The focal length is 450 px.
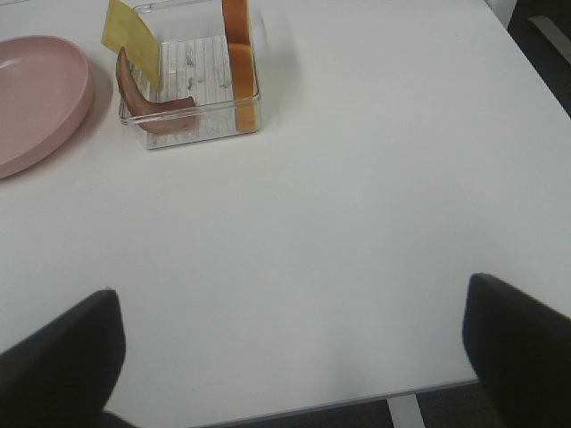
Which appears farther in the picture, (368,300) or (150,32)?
(150,32)

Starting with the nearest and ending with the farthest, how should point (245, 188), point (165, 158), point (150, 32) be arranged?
1. point (245, 188)
2. point (165, 158)
3. point (150, 32)

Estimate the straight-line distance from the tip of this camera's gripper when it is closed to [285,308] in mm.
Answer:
229

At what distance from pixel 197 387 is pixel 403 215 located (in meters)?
0.211

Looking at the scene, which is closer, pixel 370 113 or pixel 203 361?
pixel 203 361

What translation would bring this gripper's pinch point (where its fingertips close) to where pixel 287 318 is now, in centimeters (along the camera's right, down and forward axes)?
(0.1, 6.0, 21.7)

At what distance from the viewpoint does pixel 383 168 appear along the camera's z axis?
0.410 metres

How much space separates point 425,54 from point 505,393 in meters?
0.452

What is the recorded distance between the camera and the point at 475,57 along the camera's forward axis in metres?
0.482

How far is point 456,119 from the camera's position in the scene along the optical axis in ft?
1.425

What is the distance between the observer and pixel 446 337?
31.9 centimetres

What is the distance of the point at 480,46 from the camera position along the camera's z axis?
49.1 cm

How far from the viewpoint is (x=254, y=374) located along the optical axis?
12.50 inches

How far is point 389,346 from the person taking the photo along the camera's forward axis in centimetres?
32.0

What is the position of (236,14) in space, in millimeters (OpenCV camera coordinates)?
(-39, -147, 361)

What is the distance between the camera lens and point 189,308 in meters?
0.351

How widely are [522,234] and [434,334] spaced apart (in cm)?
11.5

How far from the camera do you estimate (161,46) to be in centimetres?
54.8

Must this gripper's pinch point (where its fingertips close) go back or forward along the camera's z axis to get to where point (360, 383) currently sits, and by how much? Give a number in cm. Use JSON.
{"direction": "forward", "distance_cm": 18.7}

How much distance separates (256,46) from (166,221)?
250 millimetres

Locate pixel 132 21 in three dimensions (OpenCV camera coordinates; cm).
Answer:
(-16.4, -18.8, 48.2)

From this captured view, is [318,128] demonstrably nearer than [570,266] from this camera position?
No

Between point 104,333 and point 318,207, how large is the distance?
29.4 centimetres

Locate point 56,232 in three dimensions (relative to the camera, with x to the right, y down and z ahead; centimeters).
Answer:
(-20.6, 3.1, 40.6)

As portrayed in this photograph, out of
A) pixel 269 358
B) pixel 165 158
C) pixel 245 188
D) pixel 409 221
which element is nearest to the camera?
pixel 269 358

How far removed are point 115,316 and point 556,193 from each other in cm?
37.8

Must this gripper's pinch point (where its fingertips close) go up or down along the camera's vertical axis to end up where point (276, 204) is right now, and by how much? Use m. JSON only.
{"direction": "up", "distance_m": 0.025}
